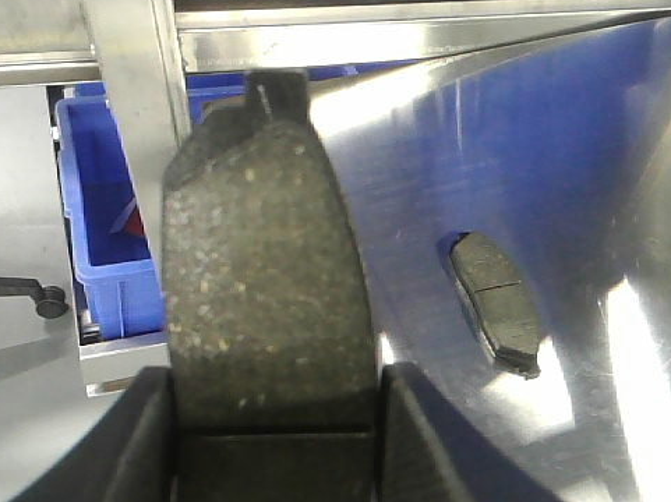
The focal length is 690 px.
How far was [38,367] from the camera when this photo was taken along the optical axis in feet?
4.27

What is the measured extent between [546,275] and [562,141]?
147 millimetres

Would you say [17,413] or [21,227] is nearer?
[17,413]

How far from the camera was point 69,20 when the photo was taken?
52.6 centimetres

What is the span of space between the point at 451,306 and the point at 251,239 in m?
0.36

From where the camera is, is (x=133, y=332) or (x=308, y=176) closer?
(x=308, y=176)

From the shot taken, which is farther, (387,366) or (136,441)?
(387,366)

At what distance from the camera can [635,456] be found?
39.7 centimetres

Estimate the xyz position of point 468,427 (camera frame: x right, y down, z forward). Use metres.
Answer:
(0.018, 0.025, 0.098)

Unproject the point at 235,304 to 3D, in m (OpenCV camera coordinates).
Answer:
(-0.016, 0.008, 0.105)

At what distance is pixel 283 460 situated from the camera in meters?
0.11

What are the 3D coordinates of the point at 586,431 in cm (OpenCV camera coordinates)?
(14.1, 10.2, 40.4)

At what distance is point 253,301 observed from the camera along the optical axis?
0.346 ft

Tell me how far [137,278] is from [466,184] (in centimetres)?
47.3

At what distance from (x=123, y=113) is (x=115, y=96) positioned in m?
0.02

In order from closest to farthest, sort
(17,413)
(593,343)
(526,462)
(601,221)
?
(526,462), (593,343), (601,221), (17,413)

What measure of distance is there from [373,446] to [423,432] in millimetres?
21

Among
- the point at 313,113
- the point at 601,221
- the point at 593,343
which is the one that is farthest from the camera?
the point at 313,113

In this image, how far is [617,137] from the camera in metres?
0.58

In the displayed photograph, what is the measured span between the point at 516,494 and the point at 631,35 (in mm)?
697

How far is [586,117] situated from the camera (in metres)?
0.59

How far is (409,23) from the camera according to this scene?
0.61m

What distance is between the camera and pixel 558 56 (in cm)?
65.2
